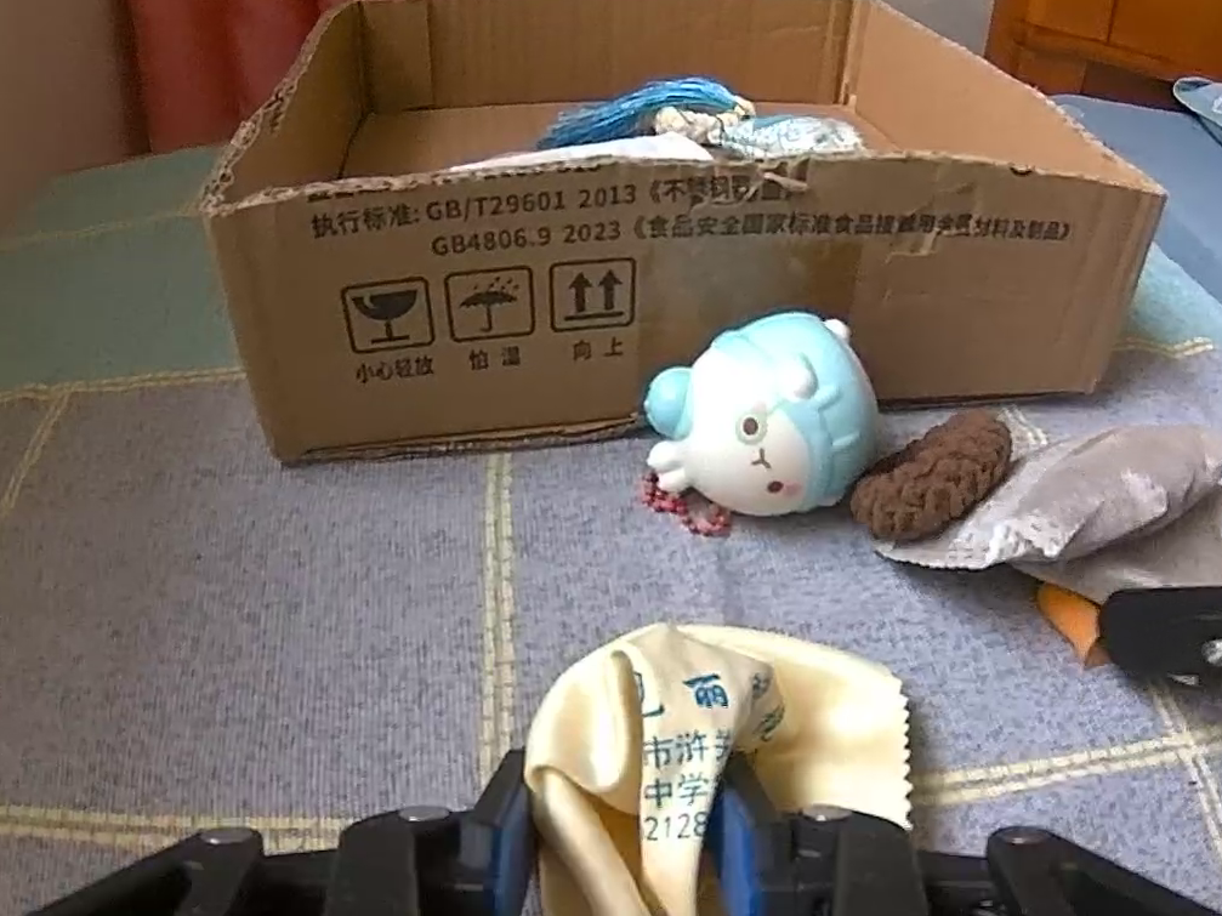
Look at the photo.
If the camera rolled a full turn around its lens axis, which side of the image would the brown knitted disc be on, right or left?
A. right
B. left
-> A. right
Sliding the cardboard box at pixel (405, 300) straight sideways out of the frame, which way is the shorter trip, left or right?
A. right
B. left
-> B. left
